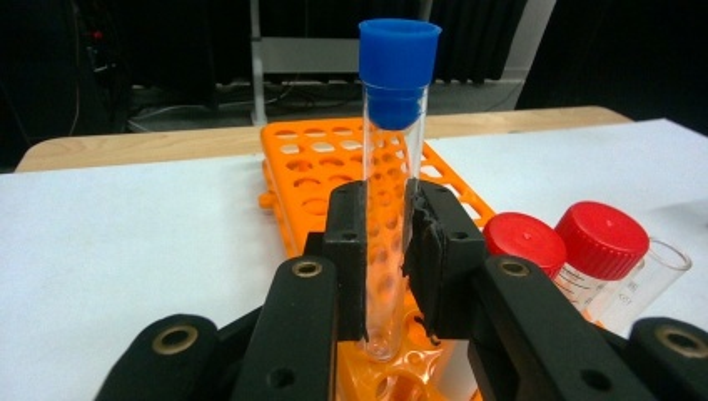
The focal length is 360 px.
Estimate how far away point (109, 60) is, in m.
1.479
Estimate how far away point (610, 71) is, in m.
1.124
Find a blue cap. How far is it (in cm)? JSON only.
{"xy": [399, 40], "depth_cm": 5.9}
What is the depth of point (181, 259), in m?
0.230
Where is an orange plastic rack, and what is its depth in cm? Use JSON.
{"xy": [313, 149], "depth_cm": 26.3}
